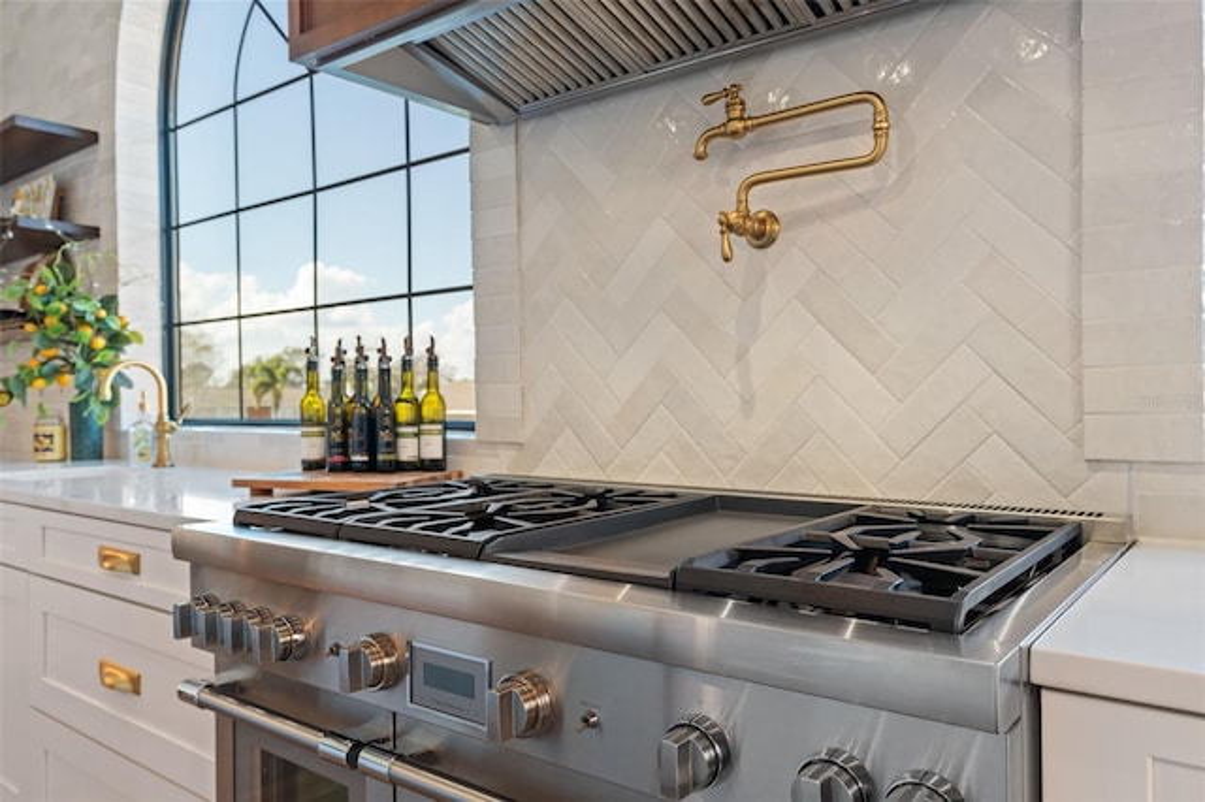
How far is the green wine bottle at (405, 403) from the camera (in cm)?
191.4
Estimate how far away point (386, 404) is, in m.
1.895
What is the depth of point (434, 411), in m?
1.923
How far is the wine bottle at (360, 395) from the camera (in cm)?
193.7
